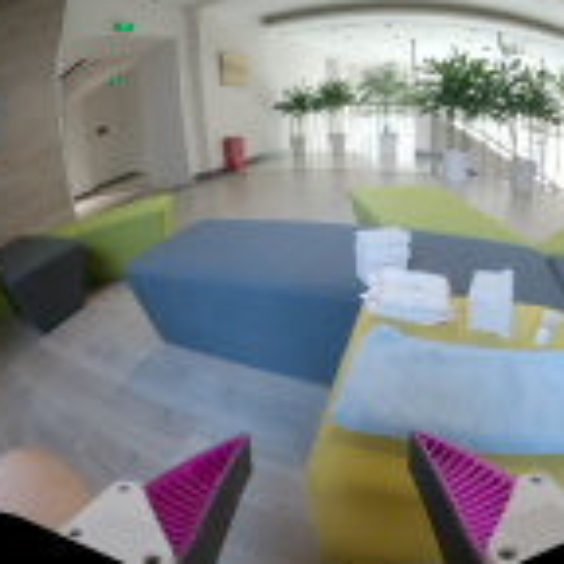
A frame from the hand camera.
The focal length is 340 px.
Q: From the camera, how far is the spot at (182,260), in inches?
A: Approx. 41.1 in.
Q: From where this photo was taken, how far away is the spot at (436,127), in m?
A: Approx. 3.999 m.
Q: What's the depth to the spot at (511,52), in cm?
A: Approx. 257.4 cm.
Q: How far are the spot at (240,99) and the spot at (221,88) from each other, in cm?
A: Approx. 55.6 cm.
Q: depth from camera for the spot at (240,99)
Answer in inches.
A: Approx. 212.3 in.
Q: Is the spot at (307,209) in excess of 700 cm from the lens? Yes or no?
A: No.
